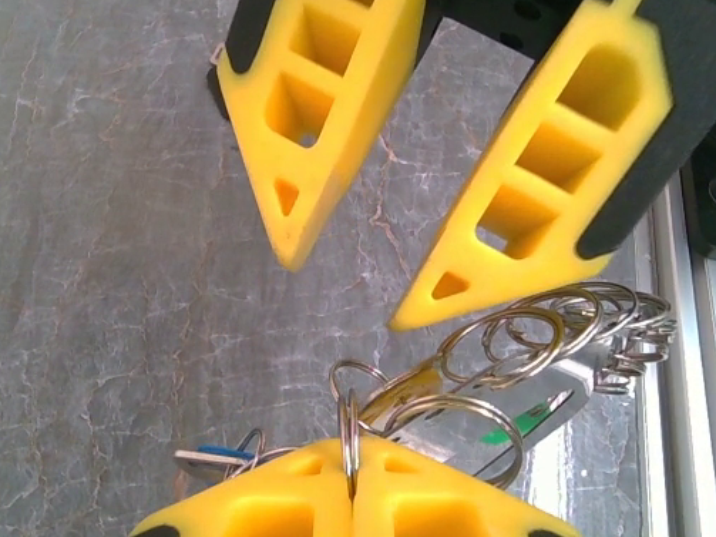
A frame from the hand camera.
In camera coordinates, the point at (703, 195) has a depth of 33cm.
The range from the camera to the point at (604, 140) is 9cm.
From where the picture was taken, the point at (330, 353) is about 26cm away.
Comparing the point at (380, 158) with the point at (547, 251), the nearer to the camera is the point at (547, 251).
